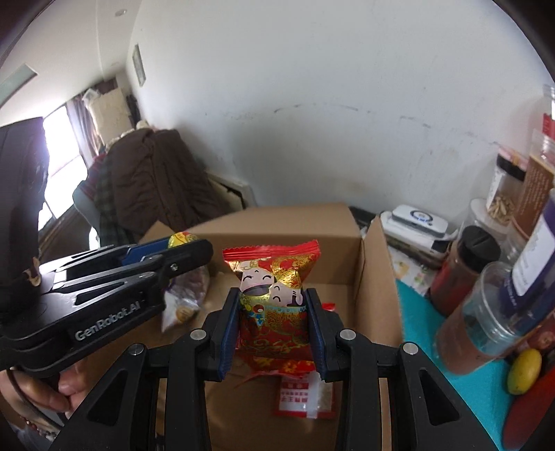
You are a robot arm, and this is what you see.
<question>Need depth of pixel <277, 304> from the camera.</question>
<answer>Its depth is about 0.09 m.</answer>
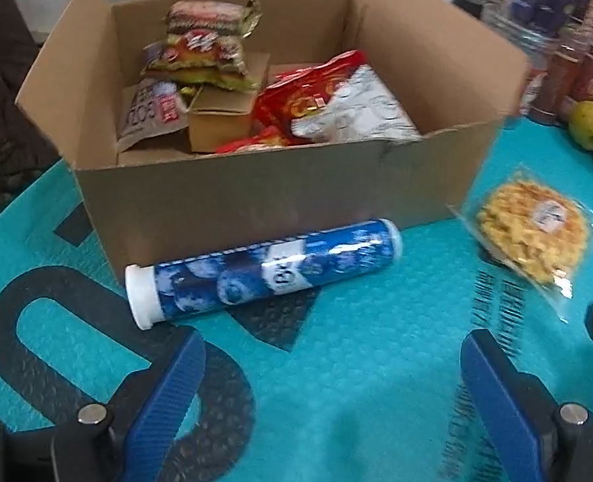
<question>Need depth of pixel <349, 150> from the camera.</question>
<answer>Its depth is about 0.17 m.</answer>
